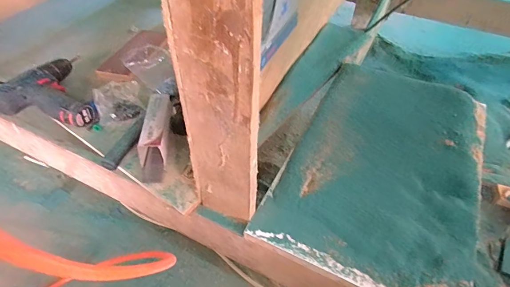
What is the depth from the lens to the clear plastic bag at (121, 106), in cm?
63.1
